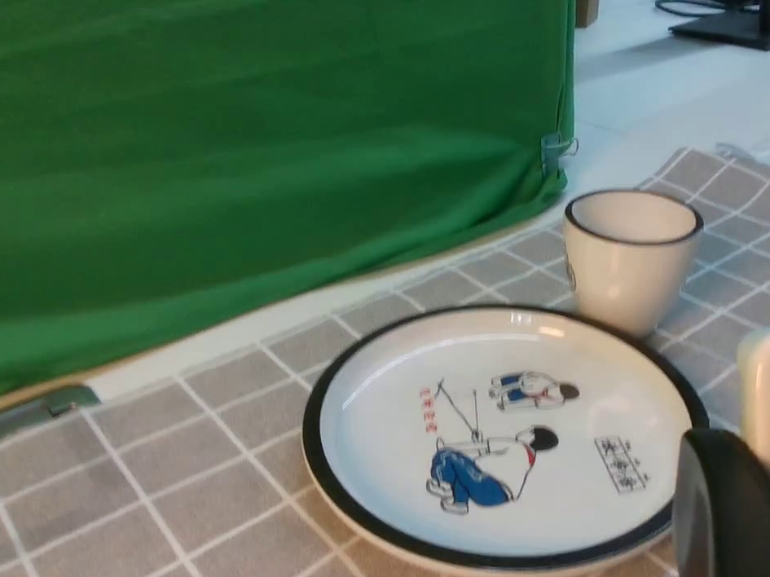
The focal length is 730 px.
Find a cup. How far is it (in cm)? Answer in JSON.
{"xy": [636, 296], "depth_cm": 42.0}
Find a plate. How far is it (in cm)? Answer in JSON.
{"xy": [499, 416], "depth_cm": 37.8}
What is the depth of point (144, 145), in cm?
38.5
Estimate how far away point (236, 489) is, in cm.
33.6
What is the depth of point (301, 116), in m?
0.441
